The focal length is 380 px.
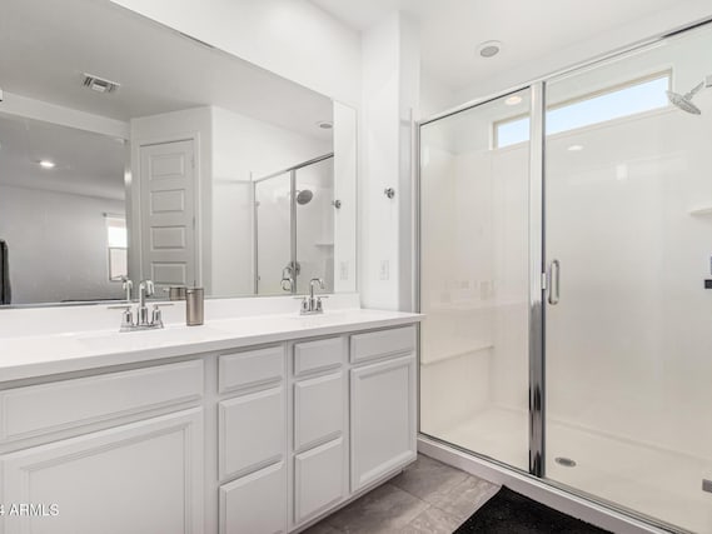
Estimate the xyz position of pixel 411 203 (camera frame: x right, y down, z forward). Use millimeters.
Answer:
(349, -400, 2359)

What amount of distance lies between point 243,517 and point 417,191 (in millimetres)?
1878

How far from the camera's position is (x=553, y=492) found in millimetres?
1719

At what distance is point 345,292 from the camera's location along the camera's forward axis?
2.36m

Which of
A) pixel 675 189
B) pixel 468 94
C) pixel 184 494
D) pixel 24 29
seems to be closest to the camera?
pixel 184 494

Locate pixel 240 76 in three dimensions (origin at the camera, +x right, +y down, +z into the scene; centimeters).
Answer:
(-57, -95, 191)

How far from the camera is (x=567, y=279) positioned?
227 centimetres

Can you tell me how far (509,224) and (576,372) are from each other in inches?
39.6

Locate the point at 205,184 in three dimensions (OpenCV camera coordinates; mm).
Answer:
(-695, -384, 1788)

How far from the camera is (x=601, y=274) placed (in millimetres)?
2230

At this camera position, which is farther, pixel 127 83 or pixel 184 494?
pixel 127 83

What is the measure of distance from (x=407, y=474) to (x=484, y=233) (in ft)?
4.88

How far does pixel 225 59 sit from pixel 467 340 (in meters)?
2.14

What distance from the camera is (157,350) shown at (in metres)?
1.09

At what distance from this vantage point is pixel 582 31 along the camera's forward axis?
2427 mm

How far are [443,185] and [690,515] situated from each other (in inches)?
79.3

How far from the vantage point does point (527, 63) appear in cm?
278

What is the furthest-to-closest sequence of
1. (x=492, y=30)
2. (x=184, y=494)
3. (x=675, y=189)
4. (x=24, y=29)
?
(x=492, y=30), (x=675, y=189), (x=24, y=29), (x=184, y=494)

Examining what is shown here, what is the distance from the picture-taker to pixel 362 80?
8.11ft

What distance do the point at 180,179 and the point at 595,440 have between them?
2.54 meters

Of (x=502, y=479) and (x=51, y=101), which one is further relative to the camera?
(x=502, y=479)

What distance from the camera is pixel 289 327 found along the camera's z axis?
1.55m

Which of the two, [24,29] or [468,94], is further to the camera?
[468,94]
